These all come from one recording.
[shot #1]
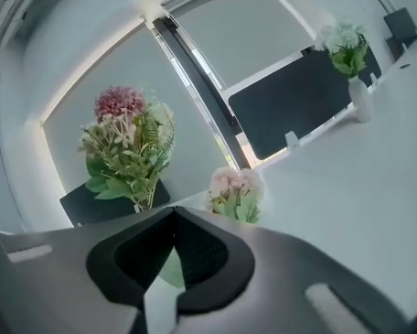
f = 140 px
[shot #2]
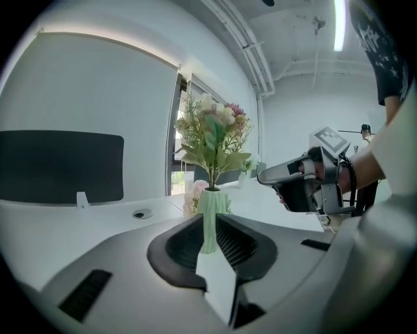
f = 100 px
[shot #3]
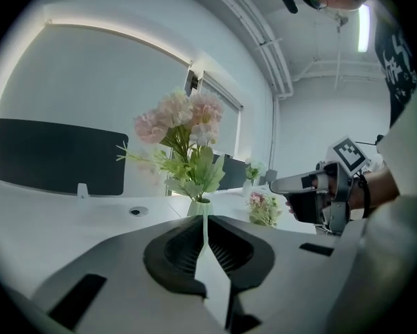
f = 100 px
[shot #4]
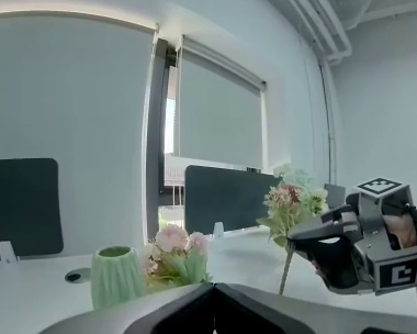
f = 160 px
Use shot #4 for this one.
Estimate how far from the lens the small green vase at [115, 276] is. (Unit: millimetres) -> 101 millimeters from the camera.
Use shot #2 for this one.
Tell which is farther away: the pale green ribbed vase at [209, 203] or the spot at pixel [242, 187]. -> That's the spot at pixel [242, 187].
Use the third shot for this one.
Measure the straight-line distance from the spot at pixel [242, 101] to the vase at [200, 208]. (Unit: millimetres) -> Roughly 1381 millimeters.
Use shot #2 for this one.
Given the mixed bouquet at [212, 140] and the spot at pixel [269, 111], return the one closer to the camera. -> Going with the mixed bouquet at [212, 140].
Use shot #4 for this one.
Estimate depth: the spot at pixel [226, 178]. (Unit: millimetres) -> Somewhere near 593 millimeters.
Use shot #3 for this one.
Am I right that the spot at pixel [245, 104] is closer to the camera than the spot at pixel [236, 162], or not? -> No.
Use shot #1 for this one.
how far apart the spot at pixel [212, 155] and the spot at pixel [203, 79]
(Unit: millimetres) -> My estimate is 412 millimeters.
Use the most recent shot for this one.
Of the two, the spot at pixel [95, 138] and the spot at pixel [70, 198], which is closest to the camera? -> Pretty sure it's the spot at pixel [70, 198].
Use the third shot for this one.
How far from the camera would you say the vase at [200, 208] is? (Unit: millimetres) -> It's about 162 millimeters away.
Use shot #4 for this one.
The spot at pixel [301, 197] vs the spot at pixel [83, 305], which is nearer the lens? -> Should be the spot at pixel [83, 305].
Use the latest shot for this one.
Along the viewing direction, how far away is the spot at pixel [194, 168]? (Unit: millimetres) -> 527 millimeters.
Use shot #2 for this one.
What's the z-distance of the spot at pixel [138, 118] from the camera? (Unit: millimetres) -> Roughly 448 millimeters.
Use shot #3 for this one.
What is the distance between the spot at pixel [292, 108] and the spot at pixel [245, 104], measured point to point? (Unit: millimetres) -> Somewhere around 1622 millimeters.
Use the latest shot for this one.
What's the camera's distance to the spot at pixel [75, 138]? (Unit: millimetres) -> The spot at pixel [75, 138] sits about 493 millimeters away.
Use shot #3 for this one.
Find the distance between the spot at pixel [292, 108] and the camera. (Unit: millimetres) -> The spot at pixel [292, 108] sits about 1790 millimeters away.
